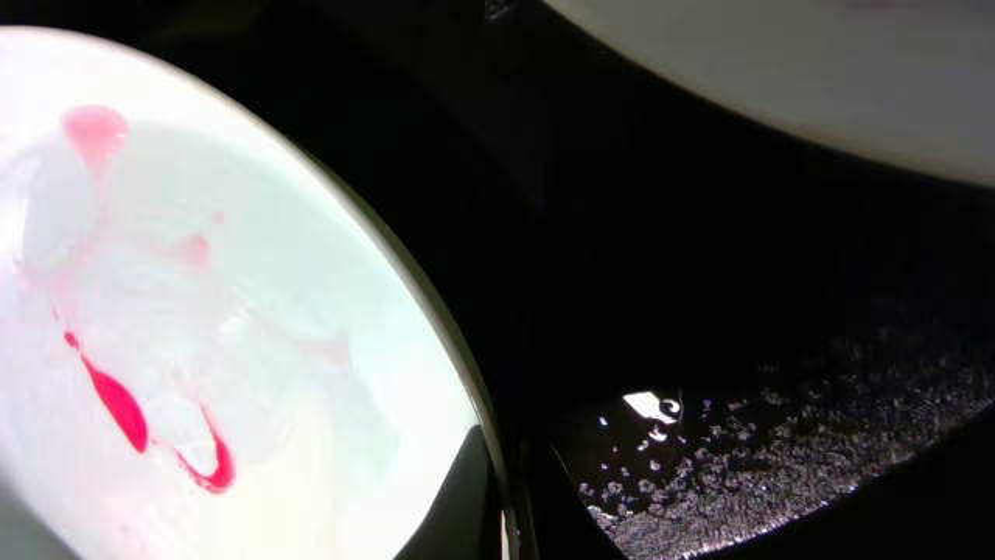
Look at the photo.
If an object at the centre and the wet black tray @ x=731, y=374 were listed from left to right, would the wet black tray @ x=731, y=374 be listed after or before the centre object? after
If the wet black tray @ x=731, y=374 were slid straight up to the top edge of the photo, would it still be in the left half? no
